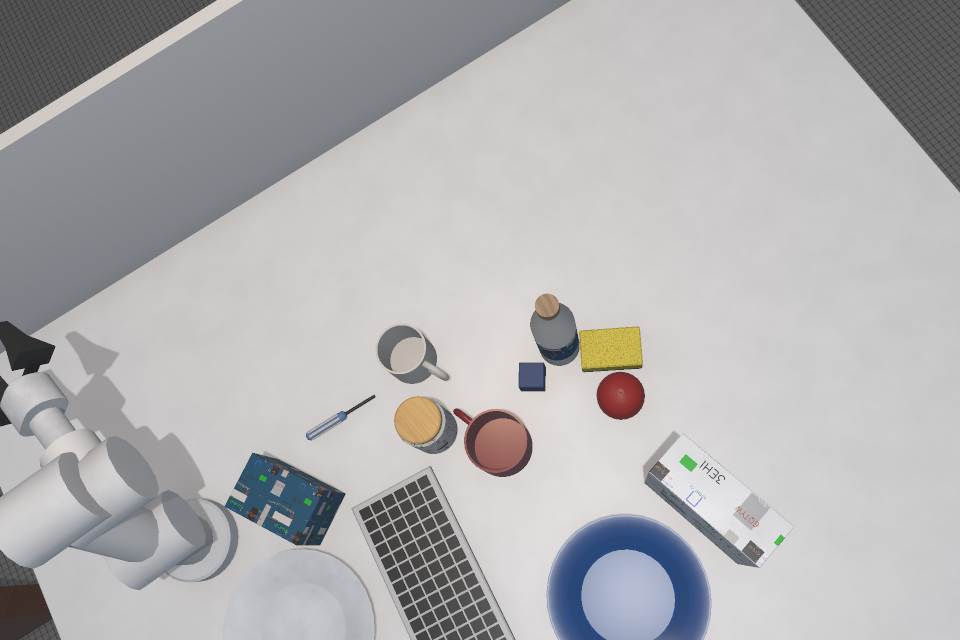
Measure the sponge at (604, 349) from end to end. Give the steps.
True size ~ 8.6 cm
Opposite edges: (580, 351), (641, 347)
Apparent size = sqrt((641 - 580)**2 + (351 - 347)**2) = 61 px
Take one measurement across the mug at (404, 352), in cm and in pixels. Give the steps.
True size ~ 9.4 cm
Opposite edges: (383, 331), (428, 376)
Apparent size = sqrt((428 - 383)**2 + (376 - 331)**2) = 64 px
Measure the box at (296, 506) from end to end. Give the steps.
True size ~ 14.5 cm
Opposite edges: (239, 477), (330, 524)
Apparent size = sqrt((330 - 239)**2 + (524 - 477)**2) = 102 px
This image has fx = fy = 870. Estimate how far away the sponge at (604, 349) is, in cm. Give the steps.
Depth = focal length * true size / apparent size = 870 * 8.6 / 61 = 122.7 cm
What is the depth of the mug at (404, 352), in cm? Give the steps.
Depth = focal length * true size / apparent size = 870 * 9.4 / 64 = 127.8 cm
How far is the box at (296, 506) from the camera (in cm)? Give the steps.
Depth = focal length * true size / apparent size = 870 * 14.5 / 102 = 123.7 cm
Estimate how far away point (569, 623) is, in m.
1.187
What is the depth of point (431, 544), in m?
1.239
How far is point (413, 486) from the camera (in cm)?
126.0
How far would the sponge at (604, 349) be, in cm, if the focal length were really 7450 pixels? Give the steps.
Depth = focal length * true size / apparent size = 7450 * 8.6 / 61 = 1050.3 cm
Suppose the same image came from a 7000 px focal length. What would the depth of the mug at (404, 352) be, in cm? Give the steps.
Depth = focal length * true size / apparent size = 7000 * 9.4 / 64 = 1028.1 cm
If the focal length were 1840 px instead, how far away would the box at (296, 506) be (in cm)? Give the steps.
Depth = focal length * true size / apparent size = 1840 * 14.5 / 102 = 261.6 cm
